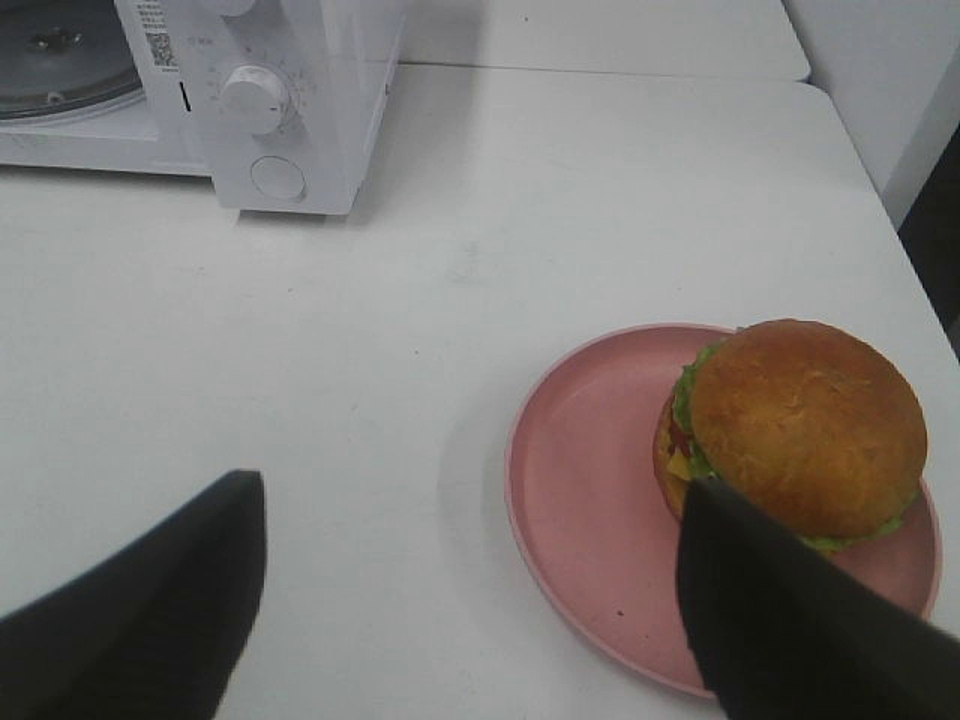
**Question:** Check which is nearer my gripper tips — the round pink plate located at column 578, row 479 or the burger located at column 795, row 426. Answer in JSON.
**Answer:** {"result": "burger"}

